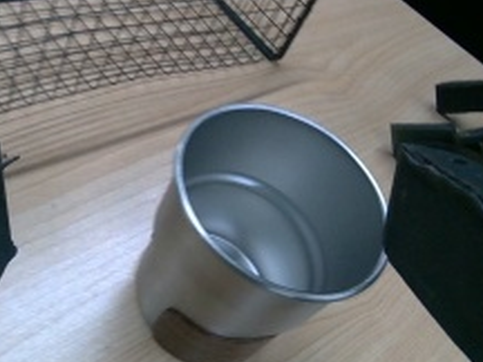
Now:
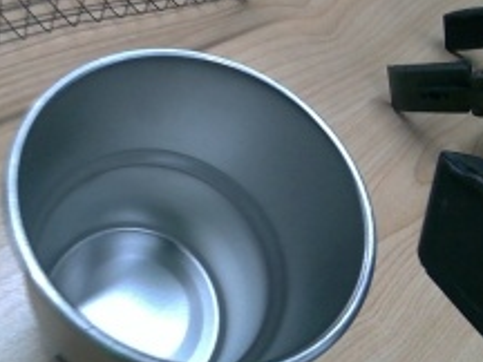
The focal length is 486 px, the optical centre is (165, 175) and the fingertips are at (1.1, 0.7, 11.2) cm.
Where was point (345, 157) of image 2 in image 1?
[370, 178]
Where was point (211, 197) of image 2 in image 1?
[268, 208]
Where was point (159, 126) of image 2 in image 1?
[239, 154]
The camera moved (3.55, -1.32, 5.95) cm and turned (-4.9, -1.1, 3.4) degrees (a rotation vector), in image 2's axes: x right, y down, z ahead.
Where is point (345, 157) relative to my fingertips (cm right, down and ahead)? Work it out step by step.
Same point in image 1: (370, 178)
Lens distortion: small
Corrected for the turn = (370, 178) rotated by (4.9, 1.1, -3.4) degrees = (381, 124)
Parallax in x = 381 − 345 = 36 px
Pixels from centre = 381 − 165 = 216 px
Depth = (focal length × move right − pixels from centre × move ahead) / parallax = (486 × 3.55 − 216 × 5.95) / 36 = (1725.3 − 1285.2) / 36 = 440.1 / 36 = 12.2 cm
Right of the camera = (x − centre x) × depth / focal length = (345 − 165) × 12.2 / 486 = 4.5 cm
Down from the camera = (y − centre y) × depth / focal length = (157 − 175) × 12.2 / 486 = -0.5 cm
Offset = (right, down, depth) − fingertips = (4.5, -0.5, 12.2) − (1.1, 0.7, 11.2) = (3.4, -1.2, 1.0) cm
Is that point where the fingertips would close? maybe
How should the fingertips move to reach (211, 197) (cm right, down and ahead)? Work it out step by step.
Same point in image 1: (268, 208)
Lens distortion: small
Corrected for the turn = (268, 208) rotated by (4.9, 1.1, -3.4) degrees = (278, 160)
Parallax in x = 278 − 211 = 67 px
Pixels from centre = 278 − 165 = 113 px
Depth = (focal length × move right − pixels from centre × move ahead) / parallax = (486 × 3.55 − 113 × 5.95) / 67 = (1725.3 − 672.35) / 67 = 1052.95 / 67 = 15.7 cm
Right of the camera = (x − centre x) × depth / focal length = (211 − 165) × 15.7 / 486 = 1.5 cm
Down from the camera = (y − centre y) × depth / focal length = (197 − 175) × 15.7 / 486 = 0.7 cm
Offset = (right, down, depth) − fingertips = (1.5, 0.7, 15.7) − (1.1, 0.7, 11.2) = (0.4, 0.0, 4.5) cm
Is that point where the fingertips would close? no
